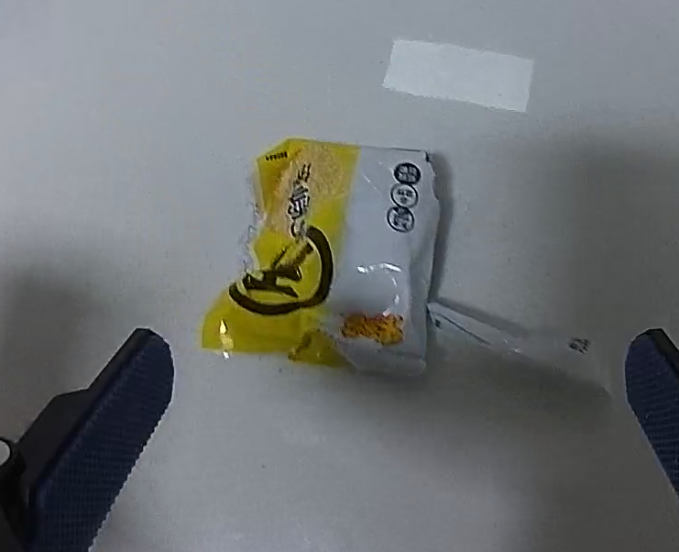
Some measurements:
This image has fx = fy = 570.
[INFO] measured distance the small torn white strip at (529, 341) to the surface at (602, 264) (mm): 43
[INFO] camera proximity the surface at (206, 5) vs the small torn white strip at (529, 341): small torn white strip at (529, 341)
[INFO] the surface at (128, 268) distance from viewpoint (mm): 237
